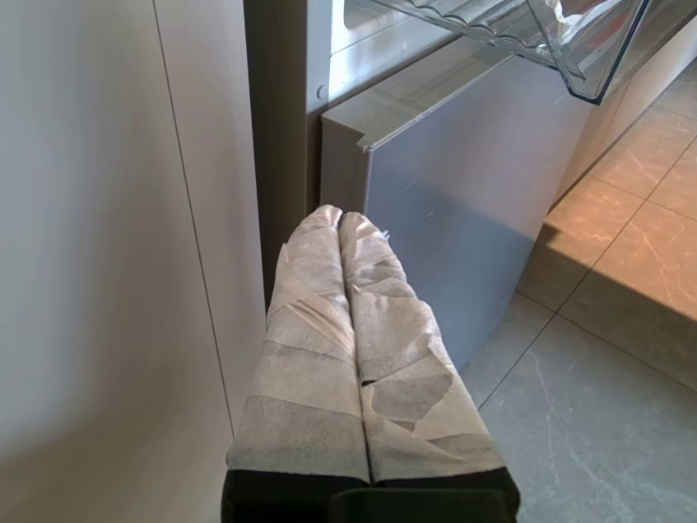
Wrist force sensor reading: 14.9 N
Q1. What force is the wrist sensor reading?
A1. 14.9 N

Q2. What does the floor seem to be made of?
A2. Stone-look tiles

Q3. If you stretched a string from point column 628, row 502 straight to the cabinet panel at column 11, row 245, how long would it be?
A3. ~45.4 in.

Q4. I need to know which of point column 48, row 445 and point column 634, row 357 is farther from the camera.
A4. Point column 634, row 357.

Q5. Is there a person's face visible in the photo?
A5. No, there is no face visible in the photo.

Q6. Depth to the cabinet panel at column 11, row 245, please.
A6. ~11.2 in.

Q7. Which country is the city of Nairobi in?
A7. Nairobi is in Kenya.

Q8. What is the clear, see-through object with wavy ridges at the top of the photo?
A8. It looks like a clear plastic shelf or bin, like those found in a fridge.

